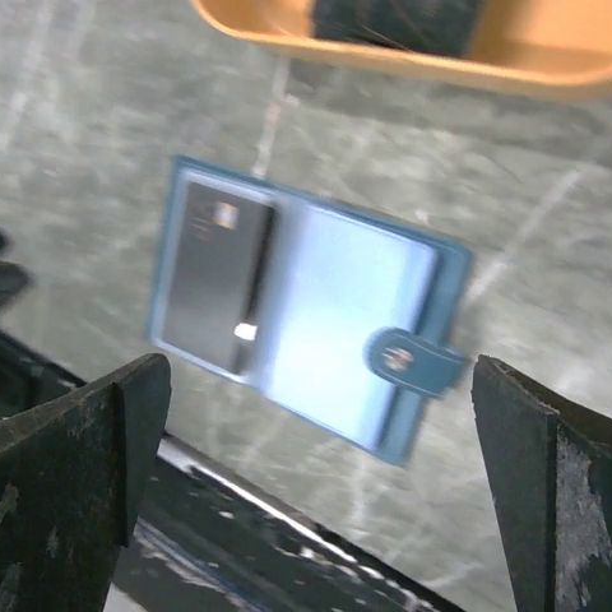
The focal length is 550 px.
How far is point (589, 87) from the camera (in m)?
0.17
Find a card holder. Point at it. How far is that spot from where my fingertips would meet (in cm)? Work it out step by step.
Where the fingertips would meet: at (320, 373), depth ≈ 14.9 cm
Card holder: at (306, 290), depth ≈ 25.3 cm
Forward = object depth - fingertip depth = 25.3 - 14.9 = 10.4 cm
Right of the fingertips ≈ -1.0 cm
Down from the fingertips ≈ -2.5 cm
Distance = √(forward² + right² + down²) = √(10.4² + (-1.0)² + (-2.5)²) = 10.7 cm
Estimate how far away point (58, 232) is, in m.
0.34
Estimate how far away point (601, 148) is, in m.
0.20
